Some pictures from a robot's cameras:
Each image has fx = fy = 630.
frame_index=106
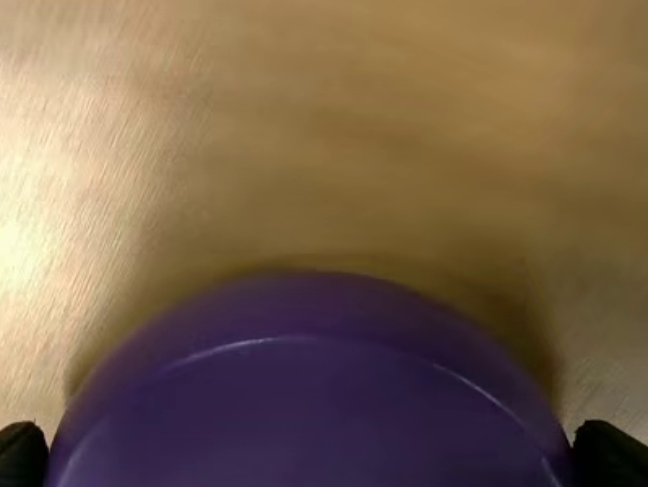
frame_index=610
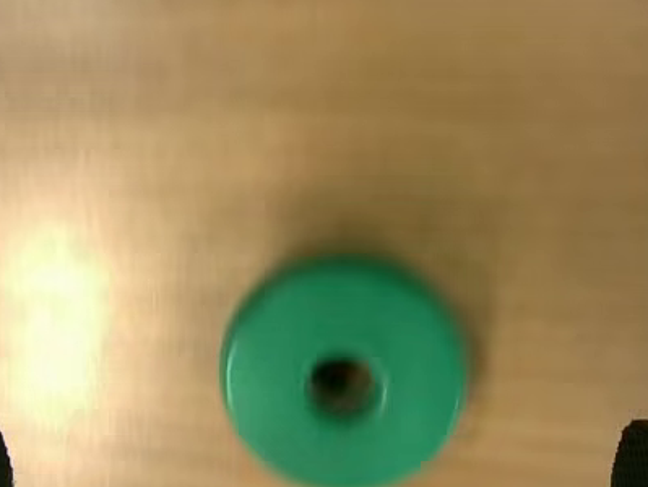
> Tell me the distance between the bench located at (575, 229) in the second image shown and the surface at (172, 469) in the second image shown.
0.121m or so.
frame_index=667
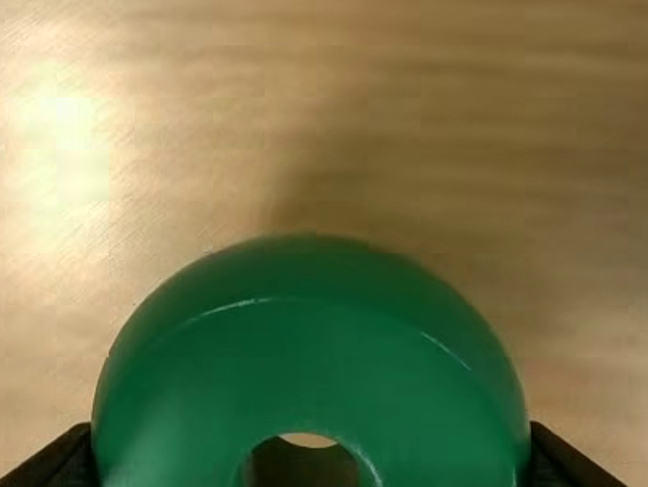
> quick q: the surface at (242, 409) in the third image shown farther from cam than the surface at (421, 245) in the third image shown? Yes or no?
no
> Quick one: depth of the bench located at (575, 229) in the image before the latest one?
The depth is 0.154m.
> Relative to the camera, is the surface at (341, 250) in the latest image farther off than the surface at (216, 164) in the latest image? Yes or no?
no
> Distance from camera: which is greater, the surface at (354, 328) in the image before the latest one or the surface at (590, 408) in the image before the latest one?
Farther: the surface at (590, 408) in the image before the latest one
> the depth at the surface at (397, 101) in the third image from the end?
Somewhere near 0.085m.
